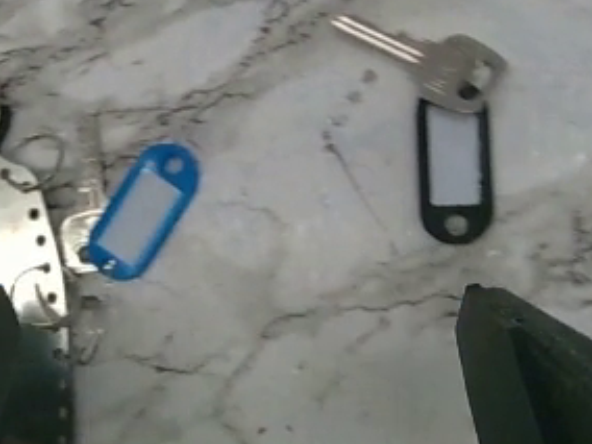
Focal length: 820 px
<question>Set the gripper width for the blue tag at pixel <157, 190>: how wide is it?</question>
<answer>about 2.3 centimeters</answer>
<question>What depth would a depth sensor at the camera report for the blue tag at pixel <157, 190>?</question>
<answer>about 26.8 centimeters</answer>
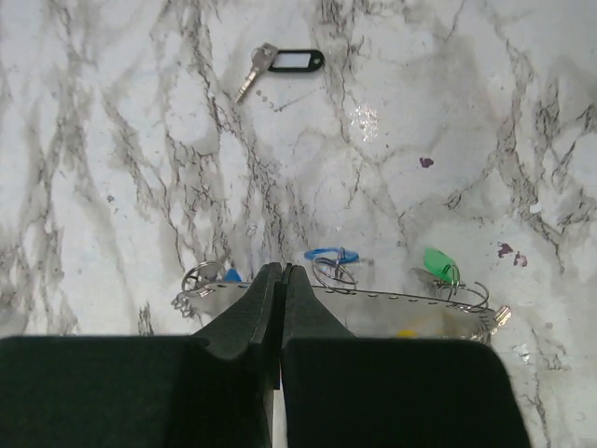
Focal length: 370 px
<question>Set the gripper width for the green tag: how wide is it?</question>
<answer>about 1.6 centimeters</answer>
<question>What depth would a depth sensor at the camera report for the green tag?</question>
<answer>about 25.3 centimeters</answer>
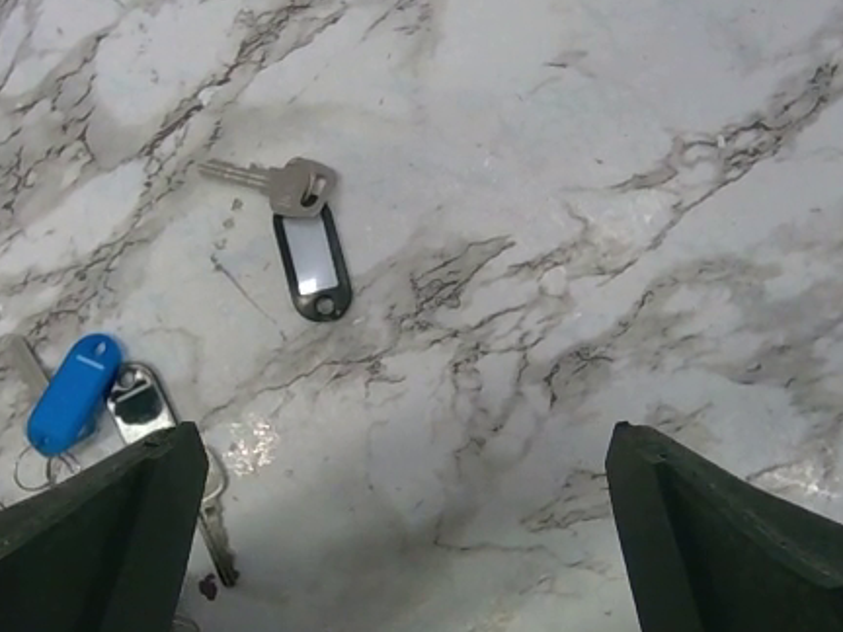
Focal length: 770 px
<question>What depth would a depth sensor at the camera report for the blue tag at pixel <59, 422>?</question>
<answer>about 28.3 centimeters</answer>
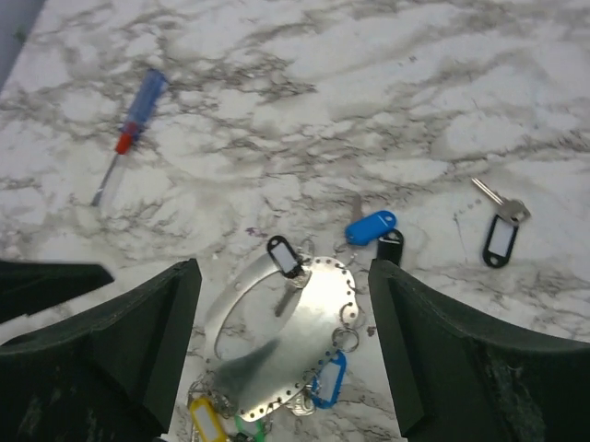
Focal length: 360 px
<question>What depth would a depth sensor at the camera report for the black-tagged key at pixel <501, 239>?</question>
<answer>about 29.2 centimeters</answer>
